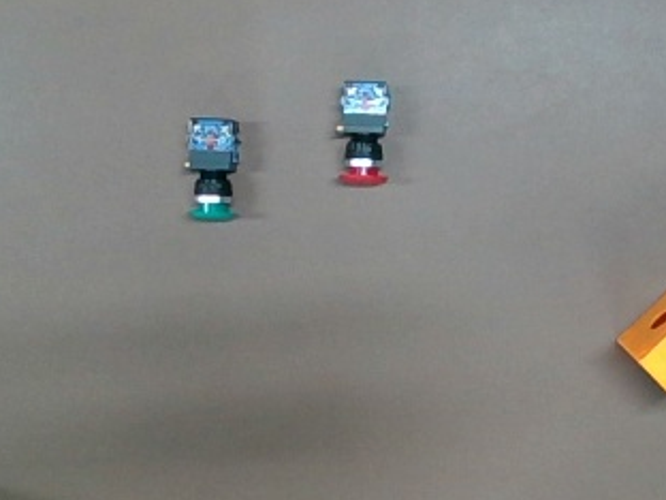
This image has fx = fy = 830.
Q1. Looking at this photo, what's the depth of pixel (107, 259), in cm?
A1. ~69.7 cm

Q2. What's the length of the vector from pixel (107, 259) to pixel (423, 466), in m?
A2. ~0.313 m

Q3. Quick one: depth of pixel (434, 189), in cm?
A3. ~66.1 cm

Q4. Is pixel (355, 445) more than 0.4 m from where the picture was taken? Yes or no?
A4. yes

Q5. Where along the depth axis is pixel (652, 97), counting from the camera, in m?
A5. ~0.632 m

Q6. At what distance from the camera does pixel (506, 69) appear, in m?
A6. ~0.643 m

